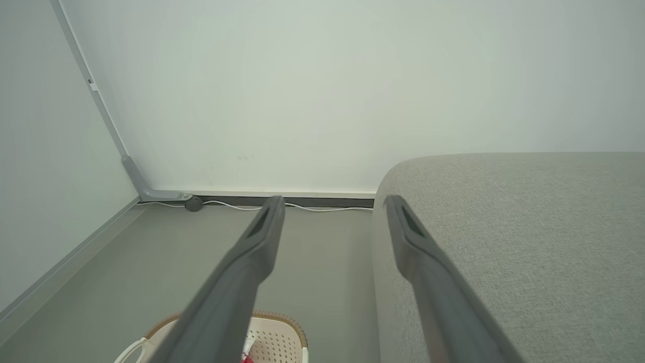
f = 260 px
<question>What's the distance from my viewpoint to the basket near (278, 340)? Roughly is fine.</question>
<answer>around 465 mm</answer>
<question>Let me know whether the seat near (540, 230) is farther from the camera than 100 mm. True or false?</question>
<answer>true</answer>
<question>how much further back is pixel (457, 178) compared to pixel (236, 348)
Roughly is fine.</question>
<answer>around 352 mm</answer>
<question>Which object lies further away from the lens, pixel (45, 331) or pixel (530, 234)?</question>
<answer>pixel (45, 331)</answer>
